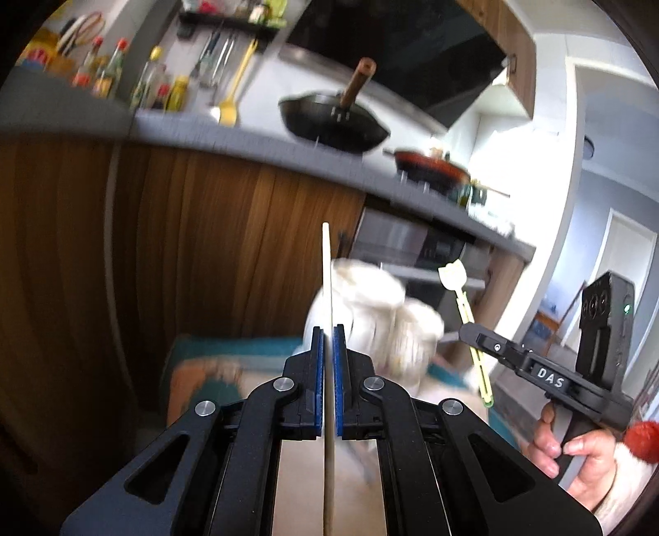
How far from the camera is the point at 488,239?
0.692 m

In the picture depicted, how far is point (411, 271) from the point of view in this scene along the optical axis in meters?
0.572

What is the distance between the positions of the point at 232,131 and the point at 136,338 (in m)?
0.435

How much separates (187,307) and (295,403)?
0.435 meters

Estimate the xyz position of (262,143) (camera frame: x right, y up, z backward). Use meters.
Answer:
(-0.102, 0.196, -0.341)

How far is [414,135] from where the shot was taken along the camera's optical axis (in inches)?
42.84

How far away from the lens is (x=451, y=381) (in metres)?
0.369

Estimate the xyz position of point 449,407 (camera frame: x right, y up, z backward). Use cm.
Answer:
(3.8, -4.3, -6.6)

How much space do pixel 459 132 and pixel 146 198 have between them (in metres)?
1.540

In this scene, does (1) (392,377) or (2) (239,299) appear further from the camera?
(2) (239,299)

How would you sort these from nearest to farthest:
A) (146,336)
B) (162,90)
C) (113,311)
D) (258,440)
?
(258,440)
(113,311)
(146,336)
(162,90)

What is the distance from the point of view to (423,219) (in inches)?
28.00

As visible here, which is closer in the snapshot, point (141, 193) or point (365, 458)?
point (365, 458)

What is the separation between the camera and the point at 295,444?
207 millimetres

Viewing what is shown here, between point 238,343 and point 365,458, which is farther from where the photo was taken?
point 238,343

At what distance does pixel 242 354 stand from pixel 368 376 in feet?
0.823

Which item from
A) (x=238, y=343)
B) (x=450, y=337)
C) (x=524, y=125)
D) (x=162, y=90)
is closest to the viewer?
(x=238, y=343)

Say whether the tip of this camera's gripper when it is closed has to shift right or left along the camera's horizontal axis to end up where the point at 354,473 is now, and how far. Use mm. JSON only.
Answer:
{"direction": "right", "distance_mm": 24}

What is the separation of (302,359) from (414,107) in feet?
4.008

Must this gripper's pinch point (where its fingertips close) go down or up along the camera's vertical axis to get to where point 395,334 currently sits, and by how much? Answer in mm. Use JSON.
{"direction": "down", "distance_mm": 33}

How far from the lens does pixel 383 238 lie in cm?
54.7

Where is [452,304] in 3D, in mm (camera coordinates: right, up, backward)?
(413, -107, -780)

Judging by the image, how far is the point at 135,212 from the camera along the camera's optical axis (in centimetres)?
31.9

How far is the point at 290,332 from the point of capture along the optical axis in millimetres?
554

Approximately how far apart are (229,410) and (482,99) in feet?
5.459

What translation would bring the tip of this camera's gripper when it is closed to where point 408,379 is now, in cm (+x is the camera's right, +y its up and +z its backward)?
(9.7, -9.7, -15.2)

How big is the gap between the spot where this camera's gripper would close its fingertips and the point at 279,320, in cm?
41.6
